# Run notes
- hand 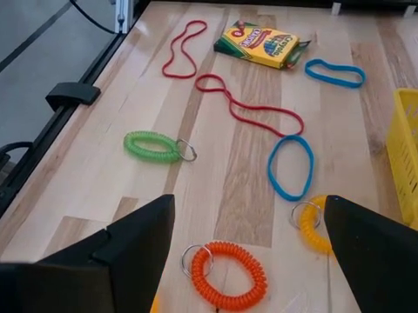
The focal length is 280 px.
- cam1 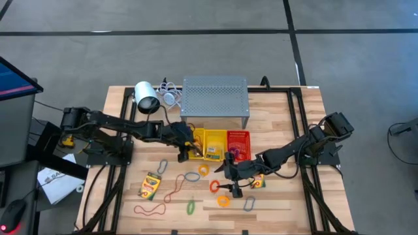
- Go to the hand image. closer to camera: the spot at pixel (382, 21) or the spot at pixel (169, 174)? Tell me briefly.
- It looks like the spot at pixel (169, 174) is nearer.
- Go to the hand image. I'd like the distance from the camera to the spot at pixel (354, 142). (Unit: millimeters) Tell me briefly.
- Maybe 274 mm.
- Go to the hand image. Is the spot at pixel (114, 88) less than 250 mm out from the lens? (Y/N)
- N
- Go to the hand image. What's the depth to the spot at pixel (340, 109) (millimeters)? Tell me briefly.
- Approximately 304 mm.
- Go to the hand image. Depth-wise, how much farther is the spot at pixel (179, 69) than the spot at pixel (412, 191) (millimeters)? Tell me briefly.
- The spot at pixel (179, 69) is 176 mm farther back.
